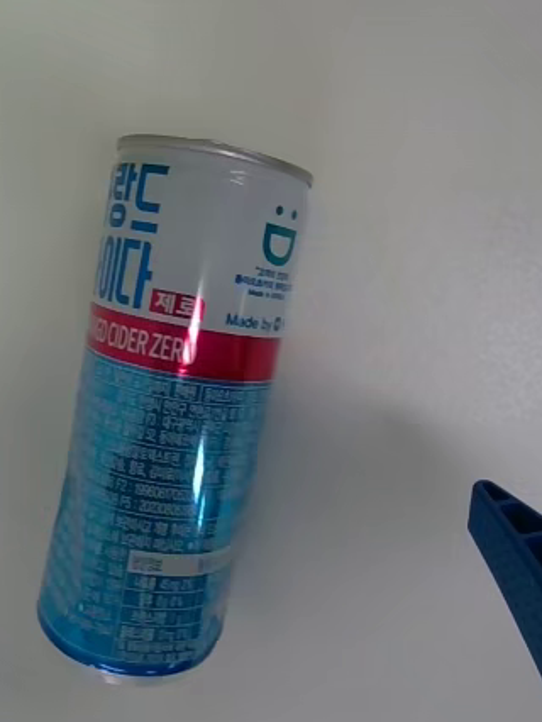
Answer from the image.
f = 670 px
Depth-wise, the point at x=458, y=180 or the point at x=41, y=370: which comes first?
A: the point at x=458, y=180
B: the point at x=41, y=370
A
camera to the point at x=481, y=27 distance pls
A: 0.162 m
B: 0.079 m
A
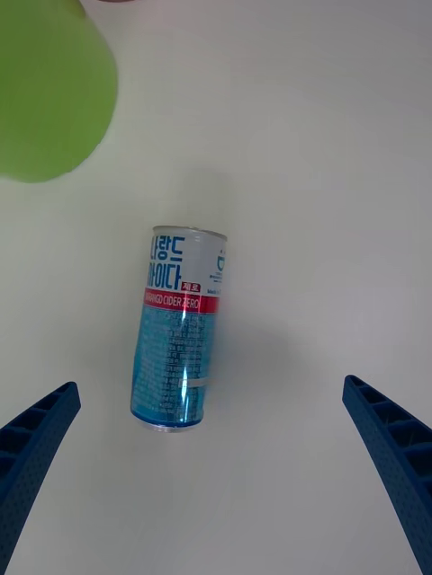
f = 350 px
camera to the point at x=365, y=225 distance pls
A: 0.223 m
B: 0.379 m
A
